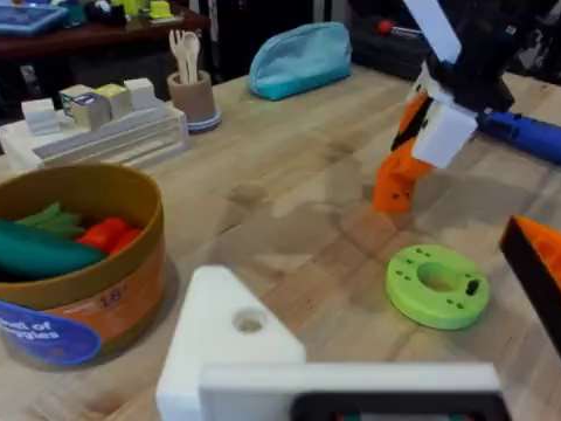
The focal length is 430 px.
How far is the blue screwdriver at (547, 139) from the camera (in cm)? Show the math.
Real size ≈ 4.6 cm
Edges: (541, 158), (552, 125)
Apparent size = √((552 − 541)² + (158 − 125)²) = 35 px
Depth = focal length × real size ÷ apparent size = 430 × 4.6 ÷ 35 = 56.5 cm
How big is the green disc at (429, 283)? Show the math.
Real size ≈ 8.5 cm
Edges: (389, 263), (482, 310)
Apparent size = √((482 − 389)² + (310 − 263)²) = 104 px
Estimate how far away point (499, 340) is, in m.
0.350
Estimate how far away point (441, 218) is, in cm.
47.8
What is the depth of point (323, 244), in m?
0.433
